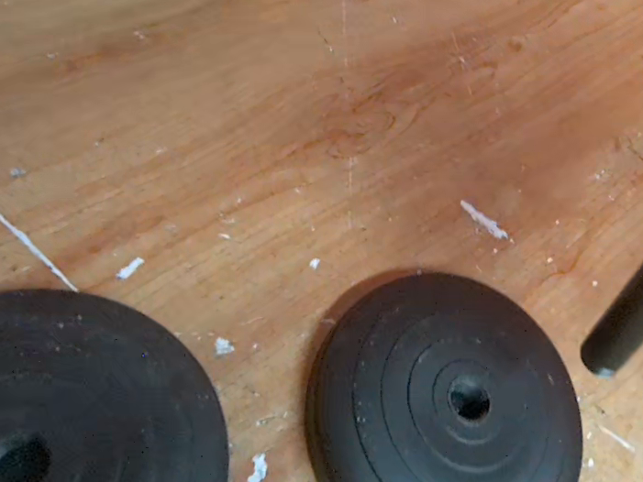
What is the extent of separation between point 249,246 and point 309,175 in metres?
0.046

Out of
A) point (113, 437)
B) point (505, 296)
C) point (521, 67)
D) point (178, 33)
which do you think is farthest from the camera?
point (521, 67)

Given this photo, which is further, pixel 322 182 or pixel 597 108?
pixel 597 108

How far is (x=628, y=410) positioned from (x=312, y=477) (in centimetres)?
15.4

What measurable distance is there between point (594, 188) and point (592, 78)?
0.090 m

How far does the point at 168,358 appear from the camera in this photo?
0.703ft

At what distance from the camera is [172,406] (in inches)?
8.08

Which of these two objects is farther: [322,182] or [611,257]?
[611,257]

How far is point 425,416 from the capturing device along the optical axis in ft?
0.729

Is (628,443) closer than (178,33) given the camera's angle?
Yes

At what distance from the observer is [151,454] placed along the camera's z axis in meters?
0.196

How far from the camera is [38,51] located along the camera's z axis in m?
0.285

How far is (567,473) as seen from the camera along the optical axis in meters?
0.226

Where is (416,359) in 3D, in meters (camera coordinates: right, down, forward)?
(0.038, 0.043, 0.234)

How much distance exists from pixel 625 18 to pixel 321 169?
29.2cm

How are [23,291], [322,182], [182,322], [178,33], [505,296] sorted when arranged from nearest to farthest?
[23,291]
[182,322]
[505,296]
[322,182]
[178,33]

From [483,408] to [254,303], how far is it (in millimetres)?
98

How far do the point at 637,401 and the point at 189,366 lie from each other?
20.3 centimetres

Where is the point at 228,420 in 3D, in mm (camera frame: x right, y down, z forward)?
(-30, 60, 227)

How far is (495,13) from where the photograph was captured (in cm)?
38.9

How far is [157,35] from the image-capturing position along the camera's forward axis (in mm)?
307

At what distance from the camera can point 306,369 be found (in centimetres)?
24.3

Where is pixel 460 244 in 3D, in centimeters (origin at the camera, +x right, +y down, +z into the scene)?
(6.9, 0.2, 29.1)
